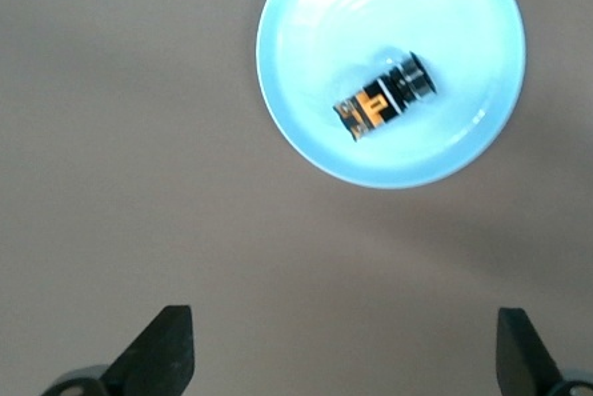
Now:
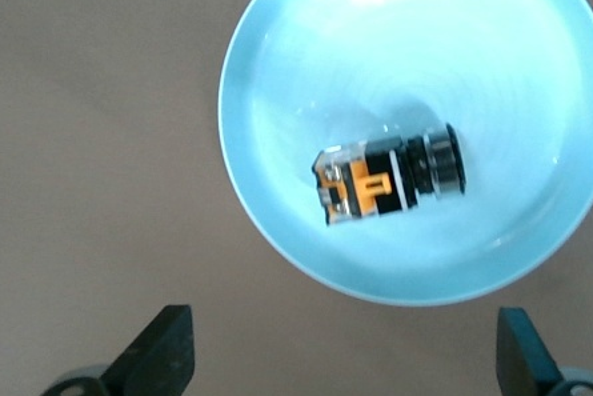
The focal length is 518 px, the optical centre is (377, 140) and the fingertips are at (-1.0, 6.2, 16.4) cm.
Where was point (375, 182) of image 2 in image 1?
[375, 102]
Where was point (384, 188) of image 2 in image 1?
[382, 105]
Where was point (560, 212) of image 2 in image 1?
[504, 92]
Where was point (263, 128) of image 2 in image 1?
[295, 99]
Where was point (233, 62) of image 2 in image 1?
[263, 52]
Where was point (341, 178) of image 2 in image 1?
[353, 107]
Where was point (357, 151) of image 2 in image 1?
[358, 89]
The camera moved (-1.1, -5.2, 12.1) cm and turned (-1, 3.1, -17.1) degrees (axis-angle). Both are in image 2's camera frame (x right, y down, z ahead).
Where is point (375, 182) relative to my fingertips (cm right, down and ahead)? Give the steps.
Match in image 1: (375, 102)
Lens distortion: small
With the camera's turn undone = (375, 102) rotated by (1, -3.1, 17.1) degrees = (360, 90)
Disparity in y = 90 - 182 = -92 px
Pixels from centre = 90 - 140 = -50 px
Depth = (focal length * move down - pixels from centre * move ahead) / disparity = (518 * (-5.2) - (-50) * 12.1) / (-92) = (-2693.6 - (-605)) / (-92) = -2088.6 / (-92) = 22.7 cm
Right of the camera = (x - centre x) * depth / focal length = (375 - 377) * 22.7 / 518 = -0.1 cm
Down from the camera = (y - centre y) * depth / focal length = (182 - 140) * 22.7 / 518 = 1.8 cm
From the fingertips = (right, down, depth) - fingertips = (-0.1, 1.8, 22.7) - (-1.0, 6.2, 16.4) = (0.9, -4.4, 6.3) cm
Between the fingers? no
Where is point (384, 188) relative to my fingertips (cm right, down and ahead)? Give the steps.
Match in image 1: (382, 105)
Lens distortion: small
With the camera's turn undone = (382, 105) rotated by (1, -3.1, 17.1) degrees = (366, 95)
Disparity in y = 95 - 188 = -93 px
Pixels from centre = 95 - 140 = -45 px
Depth = (focal length * move down - pixels from centre * move ahead) / disparity = (518 * (-5.2) - (-45) * 12.1) / (-93) = (-2693.6 - (-544.5)) / (-93) = -2149.1 / (-93) = 23.1 cm
Right of the camera = (x - centre x) * depth / focal length = (384 - 377) * 23.1 / 518 = 0.3 cm
Down from the camera = (y - centre y) * depth / focal length = (188 - 140) * 23.1 / 518 = 2.1 cm
From the fingertips = (right, down, depth) - fingertips = (0.3, 2.1, 23.1) - (-1.0, 6.2, 16.4) = (1.3, -4.1, 6.7) cm
Between the fingers? no
